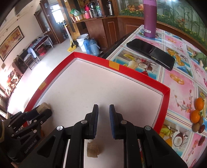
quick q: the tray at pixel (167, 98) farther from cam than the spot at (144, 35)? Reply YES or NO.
NO
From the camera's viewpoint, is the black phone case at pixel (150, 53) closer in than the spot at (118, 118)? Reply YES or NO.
NO
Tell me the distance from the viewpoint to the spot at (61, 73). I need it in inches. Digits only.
8.1
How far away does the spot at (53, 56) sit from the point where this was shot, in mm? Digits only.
2081
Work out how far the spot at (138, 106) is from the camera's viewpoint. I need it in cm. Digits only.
13.0
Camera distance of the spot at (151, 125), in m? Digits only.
0.107
